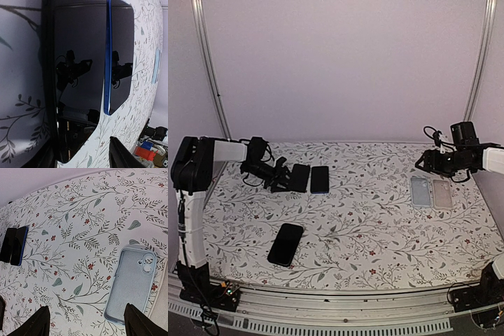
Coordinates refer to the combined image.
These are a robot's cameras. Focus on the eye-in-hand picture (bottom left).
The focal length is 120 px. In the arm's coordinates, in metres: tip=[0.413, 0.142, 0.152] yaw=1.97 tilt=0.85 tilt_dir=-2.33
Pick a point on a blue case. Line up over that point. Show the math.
Blue case: pixel (132, 283)
Where the gripper would land: (116, 298)
Offset right in the picture: about 0.031 m
Offset up in the picture: about 0.026 m
Picture right, in the arm's axes = (cos(yaw), sin(yaw)) = (cos(1.97), sin(1.97)) = (-0.389, 0.921)
Picture up, in the arm's axes = (-sin(yaw), cos(yaw)) = (-0.921, -0.389)
Move = offset right * picture right + offset up * picture up = 0.031 * (-0.389, 0.921) + 0.026 * (-0.921, -0.389) = (-0.036, 0.018) m
Target = tip + move = (0.413, 0.142) + (-0.036, 0.018) = (0.377, 0.160) m
Distance to move = sqrt((-0.036)^2 + 0.018^2) = 0.040 m
Lined up already (within 0.02 m)? 0.040 >= 0.02, so no
